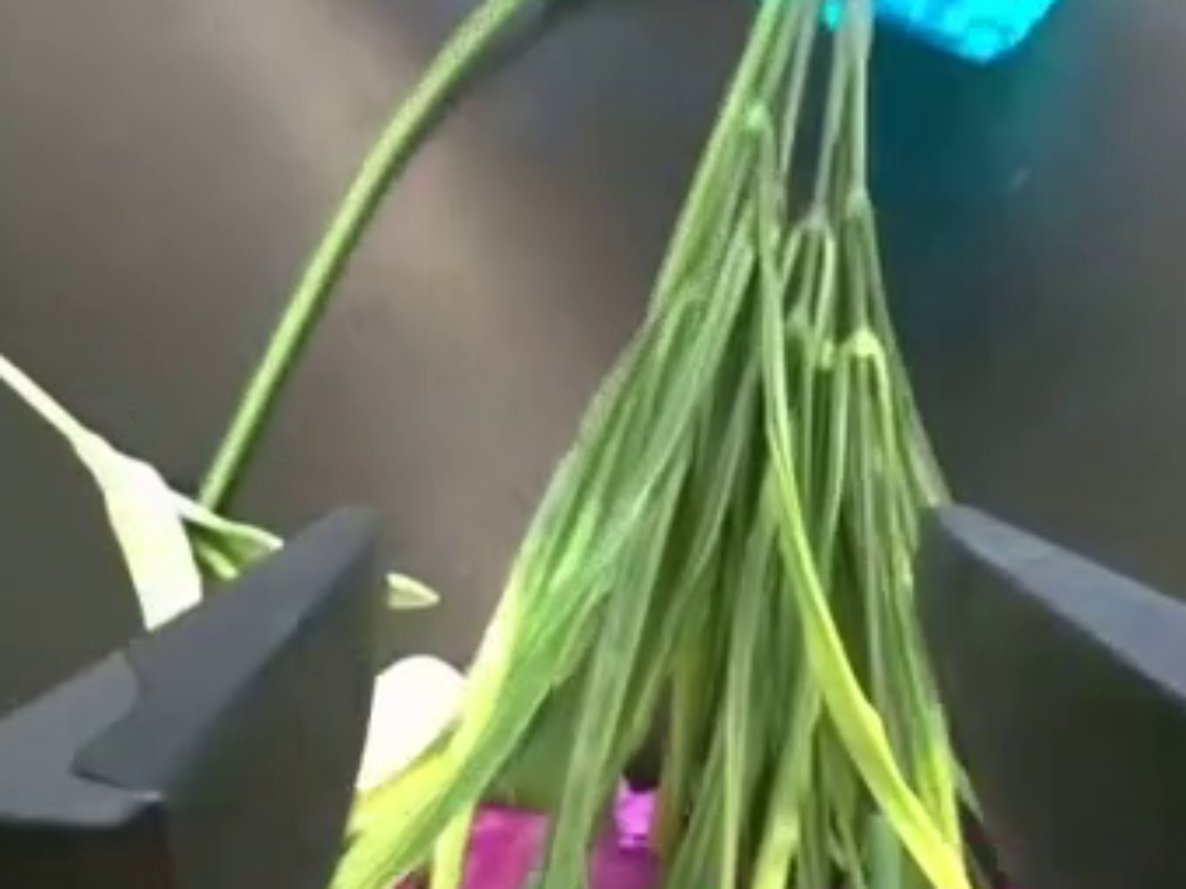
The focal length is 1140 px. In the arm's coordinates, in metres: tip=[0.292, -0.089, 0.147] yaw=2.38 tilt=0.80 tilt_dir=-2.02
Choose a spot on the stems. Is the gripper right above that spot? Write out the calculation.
Stems: at (753, 523)
Spot straight below the gripper: (835, 717)
Error right in the image ≈ -0.004 m
Error up in the image ≈ 0.026 m
Image right, in the arm's axes = (cos(yaw), sin(yaw)) = (cos(2.38), sin(2.38)) = (-0.724, 0.690)
Image up, in the arm's axes = (-sin(yaw), cos(yaw)) = (-0.690, -0.724)
Move = error right × image right + error up × image up = -0.004 × (-0.724, 0.690) + 0.026 × (-0.690, -0.724) = (-0.015, -0.022) m
Target = tip + move = (0.292, -0.089) + (-0.015, -0.022) = (0.277, -0.111) m
Length of the move = √((-0.015)² + (-0.022)²) = 0.027 m
Lined up (within 0.02 m)? 0.027 ≥ 0.02, so no
